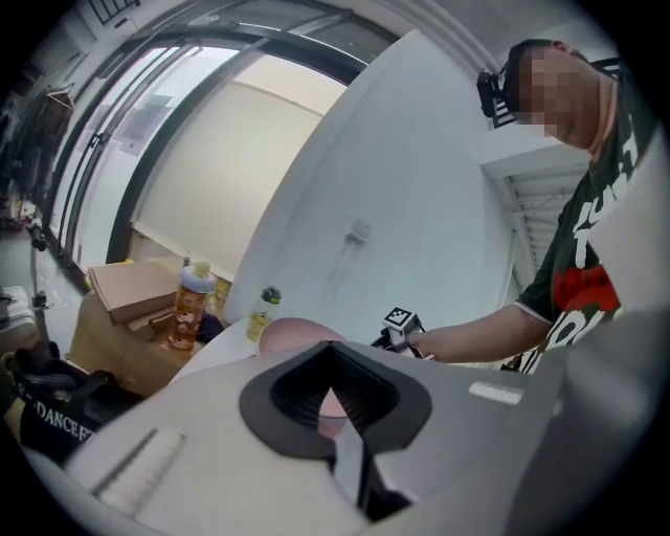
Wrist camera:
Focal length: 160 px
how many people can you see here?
there's one person in view.
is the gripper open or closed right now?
looks closed
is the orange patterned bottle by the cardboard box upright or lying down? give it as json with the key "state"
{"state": "upright"}
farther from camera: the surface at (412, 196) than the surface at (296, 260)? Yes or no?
yes
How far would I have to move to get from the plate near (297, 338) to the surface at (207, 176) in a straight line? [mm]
989
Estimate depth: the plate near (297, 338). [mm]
351
